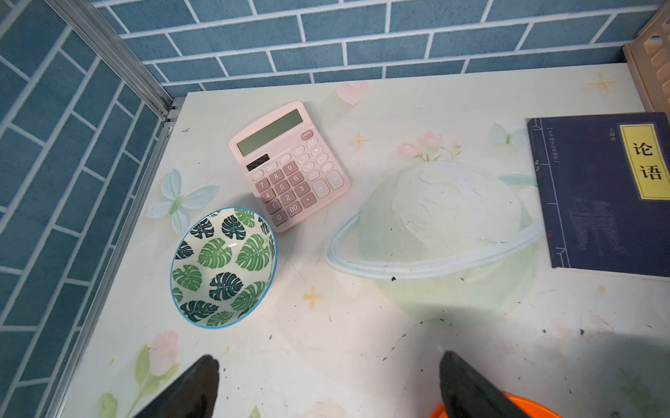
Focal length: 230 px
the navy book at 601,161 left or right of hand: right
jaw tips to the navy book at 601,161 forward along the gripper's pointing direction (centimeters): 21
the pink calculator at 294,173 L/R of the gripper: left
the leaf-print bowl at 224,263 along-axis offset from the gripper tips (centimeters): 18
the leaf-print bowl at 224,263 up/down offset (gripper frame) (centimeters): down: 9
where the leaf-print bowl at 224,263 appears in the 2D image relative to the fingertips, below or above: above
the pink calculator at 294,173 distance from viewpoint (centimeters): 31
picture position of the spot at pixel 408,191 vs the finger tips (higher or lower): higher
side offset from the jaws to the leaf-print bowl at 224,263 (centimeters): left: 13
